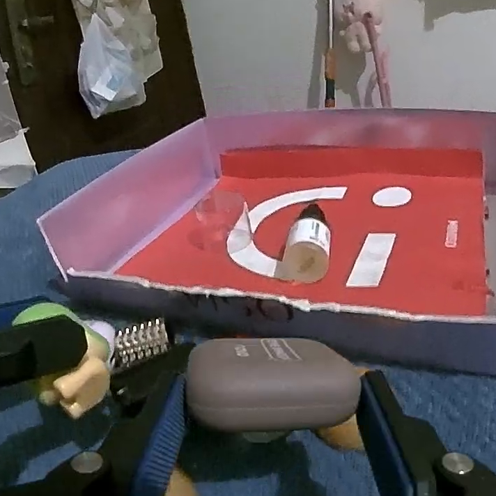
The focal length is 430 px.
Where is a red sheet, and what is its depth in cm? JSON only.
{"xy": [437, 259], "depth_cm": 25.8}
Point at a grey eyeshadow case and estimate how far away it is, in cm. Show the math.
Pixel: (255, 382)
Edge pixels: (187, 384), (359, 384)
Size in the image = 359 - 187 = 172 px
True size ≈ 4.5 cm
Distance = focal length · true size / size in the image = 430 · 4.5 / 172 = 11.2 cm
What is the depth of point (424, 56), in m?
1.162
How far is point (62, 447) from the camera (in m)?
0.186
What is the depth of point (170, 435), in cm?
9.5
